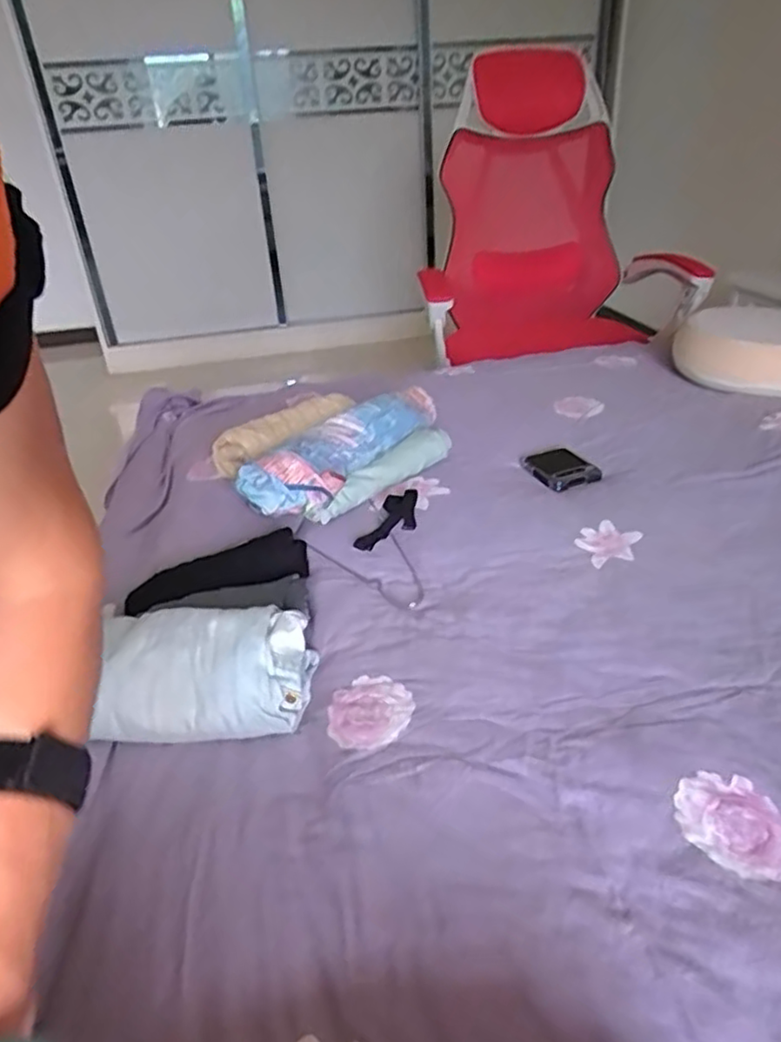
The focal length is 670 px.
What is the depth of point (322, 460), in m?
0.888
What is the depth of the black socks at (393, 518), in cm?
83.7
